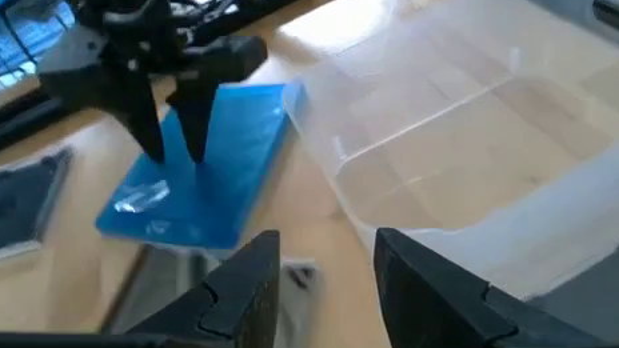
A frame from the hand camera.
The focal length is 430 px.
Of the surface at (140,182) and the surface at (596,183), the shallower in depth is the surface at (596,183).
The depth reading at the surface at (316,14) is 0.485 m.
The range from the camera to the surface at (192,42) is 0.505 m.
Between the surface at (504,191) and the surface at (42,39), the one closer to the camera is the surface at (504,191).
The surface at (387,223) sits 0.284 m from the camera.
